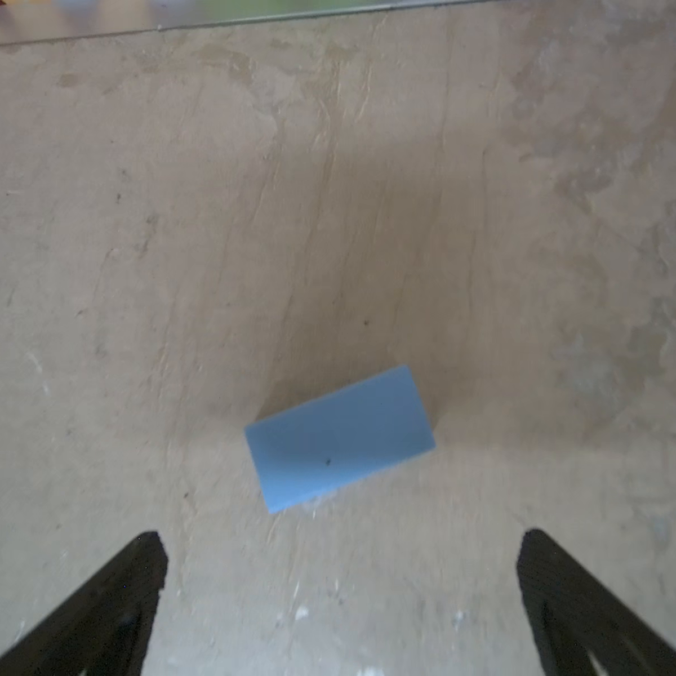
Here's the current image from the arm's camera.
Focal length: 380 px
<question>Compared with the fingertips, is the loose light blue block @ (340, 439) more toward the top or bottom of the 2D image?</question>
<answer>top</answer>
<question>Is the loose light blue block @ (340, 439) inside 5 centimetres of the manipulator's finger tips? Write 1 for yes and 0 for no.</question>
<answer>1</answer>
